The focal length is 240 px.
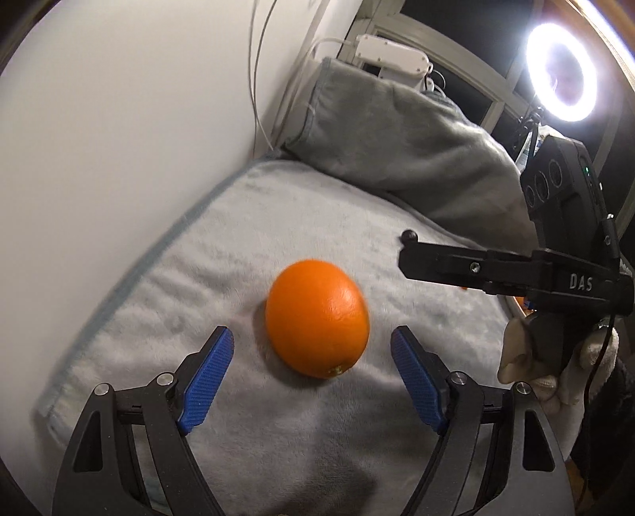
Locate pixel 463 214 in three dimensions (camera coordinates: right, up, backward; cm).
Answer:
(28.3, 9.4, -39.1)

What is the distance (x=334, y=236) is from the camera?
26.9 cm

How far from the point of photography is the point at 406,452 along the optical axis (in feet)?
0.390

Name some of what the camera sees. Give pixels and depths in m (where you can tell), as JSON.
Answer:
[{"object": "dark fruit", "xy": [408, 237]}, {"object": "ring light", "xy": [561, 71]}, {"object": "grey blanket", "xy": [222, 246], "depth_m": 0.198}, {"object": "white wall", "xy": [131, 118], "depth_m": 0.096}]

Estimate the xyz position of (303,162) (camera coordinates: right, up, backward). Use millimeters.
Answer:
(-15, 164, -372)

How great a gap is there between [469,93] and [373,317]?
123.4 centimetres

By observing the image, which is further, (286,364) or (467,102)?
(467,102)

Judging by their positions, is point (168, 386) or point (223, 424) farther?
point (223, 424)

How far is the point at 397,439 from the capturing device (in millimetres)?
125

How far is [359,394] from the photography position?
14.4cm

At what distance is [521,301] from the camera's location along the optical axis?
0.300m

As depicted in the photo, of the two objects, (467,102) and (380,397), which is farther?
(467,102)

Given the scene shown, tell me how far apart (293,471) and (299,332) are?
0.082 metres

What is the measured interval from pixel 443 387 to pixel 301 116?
1.203ft

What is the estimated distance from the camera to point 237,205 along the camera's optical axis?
24.9 centimetres

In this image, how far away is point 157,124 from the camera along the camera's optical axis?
0.122 meters

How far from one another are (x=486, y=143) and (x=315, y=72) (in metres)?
0.313

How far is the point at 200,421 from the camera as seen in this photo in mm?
68
